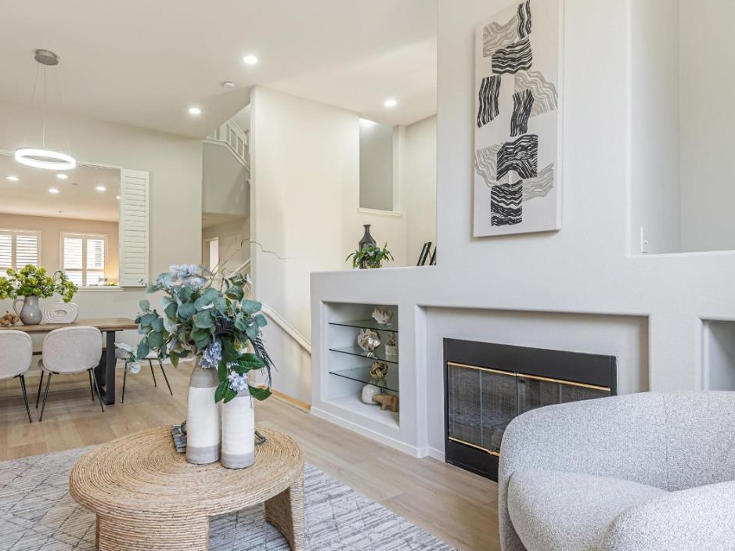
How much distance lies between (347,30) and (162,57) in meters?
1.65

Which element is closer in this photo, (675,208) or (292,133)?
(675,208)

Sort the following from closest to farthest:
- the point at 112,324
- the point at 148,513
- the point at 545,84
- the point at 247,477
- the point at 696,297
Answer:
1. the point at 148,513
2. the point at 247,477
3. the point at 696,297
4. the point at 545,84
5. the point at 112,324

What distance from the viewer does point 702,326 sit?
1927mm

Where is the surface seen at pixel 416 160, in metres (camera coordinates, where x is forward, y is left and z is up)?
(5.83, -0.53, 1.42)

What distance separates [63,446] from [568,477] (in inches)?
114

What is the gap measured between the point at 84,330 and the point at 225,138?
4012 millimetres

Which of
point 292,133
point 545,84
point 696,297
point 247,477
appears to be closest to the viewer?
point 247,477

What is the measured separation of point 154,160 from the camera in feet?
18.4

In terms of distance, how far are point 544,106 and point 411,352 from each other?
1529 mm

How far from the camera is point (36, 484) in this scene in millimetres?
2143

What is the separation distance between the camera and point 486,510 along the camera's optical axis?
2236 millimetres

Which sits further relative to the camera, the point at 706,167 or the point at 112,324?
the point at 112,324

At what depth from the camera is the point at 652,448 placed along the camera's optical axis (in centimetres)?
164

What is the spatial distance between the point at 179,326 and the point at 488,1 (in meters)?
2.37

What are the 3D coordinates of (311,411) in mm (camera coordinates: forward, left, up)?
(3754, 499, -1132)

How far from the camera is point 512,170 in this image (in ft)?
8.02

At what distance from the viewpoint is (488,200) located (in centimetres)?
253

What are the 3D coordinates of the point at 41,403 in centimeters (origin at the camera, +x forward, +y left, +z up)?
(361, 289, -114)

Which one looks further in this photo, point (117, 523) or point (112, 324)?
point (112, 324)

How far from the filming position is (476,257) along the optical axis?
2.63 metres

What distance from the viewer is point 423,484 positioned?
2.49 m

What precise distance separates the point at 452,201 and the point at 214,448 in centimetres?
187
